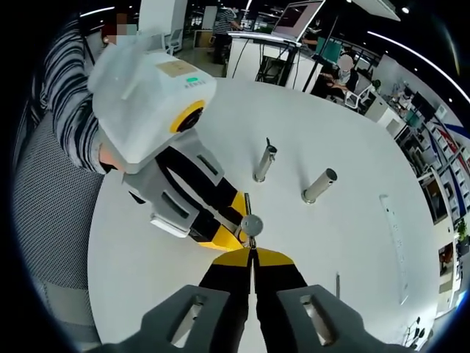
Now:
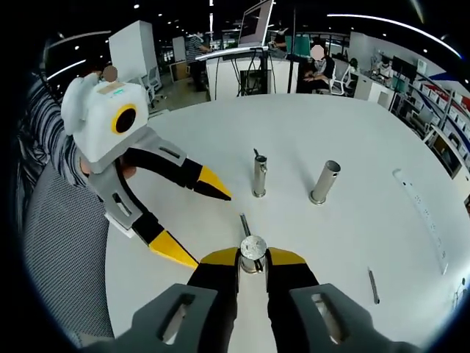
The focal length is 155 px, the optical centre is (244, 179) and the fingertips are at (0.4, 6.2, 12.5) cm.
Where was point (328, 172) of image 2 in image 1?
[325, 178]
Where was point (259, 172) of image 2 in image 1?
[266, 160]
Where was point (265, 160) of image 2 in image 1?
[275, 151]
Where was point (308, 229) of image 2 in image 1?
[294, 222]
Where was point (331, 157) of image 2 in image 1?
[330, 164]
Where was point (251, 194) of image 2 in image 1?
[251, 177]
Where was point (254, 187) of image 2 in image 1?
[256, 171]
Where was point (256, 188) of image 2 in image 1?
[258, 173]
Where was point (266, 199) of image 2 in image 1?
[263, 185]
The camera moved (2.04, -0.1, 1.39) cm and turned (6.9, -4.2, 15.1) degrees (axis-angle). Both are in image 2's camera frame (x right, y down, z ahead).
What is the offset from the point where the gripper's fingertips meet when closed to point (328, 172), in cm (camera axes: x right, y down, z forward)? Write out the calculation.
Same point in image 1: (325, 178)
Lens distortion: significant, but it mostly cancels in the depth
Without the rotation = (325, 178) rotated by (-6.9, 4.2, -15.1) degrees = (339, 173)
Shift in x = 339 - 328 = 11 px
Pixels from centre = 339 - 244 = 95 px
Depth = (focal length * move right - pixels from centre * move ahead) / shift = (155 * 2.04 - 95 * 1.39) / 11 = (316.2 - 132.05) / 11 = 184.15 / 11 = 16.7 cm
Right of the camera: about 10.1 cm
Down from the camera: about -0.9 cm
Offset = (right, down, depth) - fingertips = (10.1, -0.9, 16.7) - (0.4, 6.2, 12.5) = (9.7, -7.1, 4.2) cm
Would closing now pinch that exact spot? no
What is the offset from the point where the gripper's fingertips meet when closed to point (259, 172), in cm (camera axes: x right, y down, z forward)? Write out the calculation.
Same point in image 1: (266, 160)
Lens distortion: small
Without the rotation = (266, 160) rotated by (-6.9, 4.2, -15.1) degrees = (274, 172)
Shift in x = 274 - 259 = 15 px
Pixels from centre = 274 - 244 = 30 px
Depth = (focal length * move right - pixels from centre * move ahead) / shift = (155 * 2.04 - 30 * 1.39) / 15 = (316.2 - 41.7) / 15 = 274.5 / 15 = 18.3 cm
Right of the camera = (x - centre x) * depth / focal length = (259 - 244) * 18.3 / 155 = 1.8 cm
Down from the camera = (y - centre y) * depth / focal length = (172 - 179) * 18.3 / 155 = -0.8 cm
Offset = (right, down, depth) - fingertips = (1.8, -0.8, 18.3) - (0.4, 6.2, 12.5) = (1.4, -7.0, 5.8) cm
Would closing now pinch that exact spot? no
